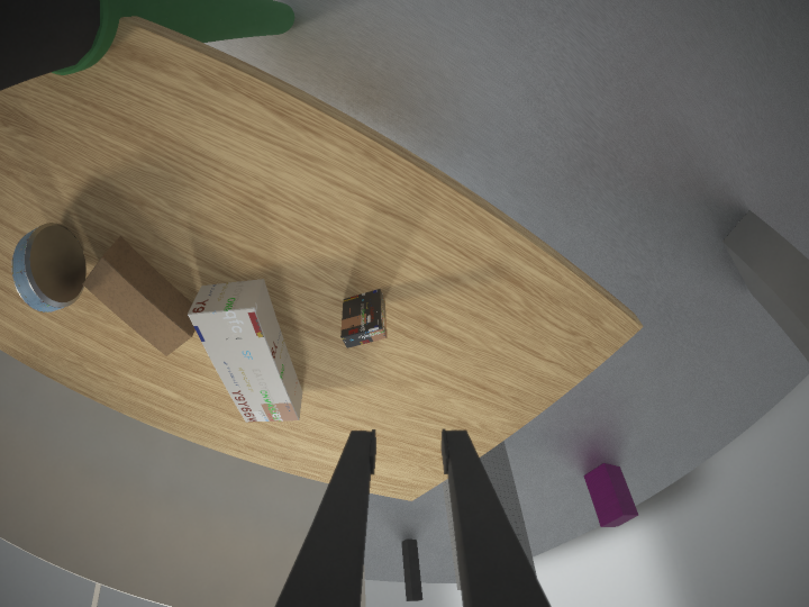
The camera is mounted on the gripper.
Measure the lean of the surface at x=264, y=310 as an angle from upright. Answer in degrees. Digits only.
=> 0
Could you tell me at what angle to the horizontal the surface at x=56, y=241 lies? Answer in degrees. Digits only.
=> 90
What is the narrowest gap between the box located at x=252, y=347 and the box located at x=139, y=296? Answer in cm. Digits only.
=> 1
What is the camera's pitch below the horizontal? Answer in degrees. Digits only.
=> 51
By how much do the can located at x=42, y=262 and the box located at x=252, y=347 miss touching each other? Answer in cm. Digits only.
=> 13
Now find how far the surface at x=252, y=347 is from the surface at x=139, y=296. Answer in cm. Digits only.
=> 12
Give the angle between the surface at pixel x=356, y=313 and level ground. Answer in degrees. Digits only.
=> 90
